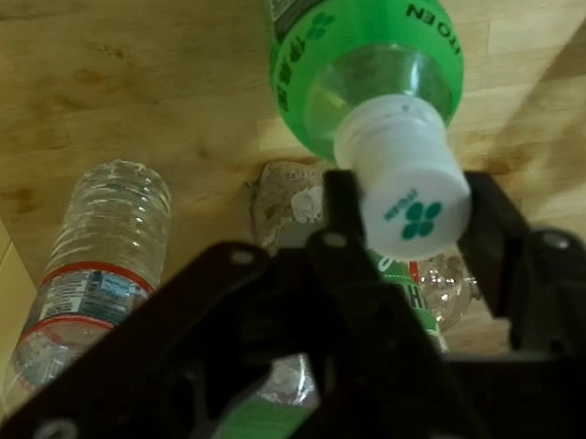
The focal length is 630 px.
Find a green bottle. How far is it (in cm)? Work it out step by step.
Location: (366, 66)
Edge pixels: (270, 80), (462, 64)
Size in the image = √((462 − 270)² + (80 − 64)²) = 193 px
Actual size ≈ 6.1 cm
Distance = focal length × actual size ÷ size in the image = 630 × 6.1 ÷ 193 = 19.9 cm
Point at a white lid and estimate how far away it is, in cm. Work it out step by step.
Location: (390, 138)
Edge pixels: (373, 98), (433, 255)
Size in the image = √((433 − 373)² + (255 − 98)²) = 168 px
Actual size ≈ 4.5 cm
Distance = focal length × actual size ÷ size in the image = 630 × 4.5 ÷ 168 = 16.9 cm
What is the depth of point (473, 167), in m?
0.428
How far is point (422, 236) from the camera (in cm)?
15.8
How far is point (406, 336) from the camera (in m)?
0.091
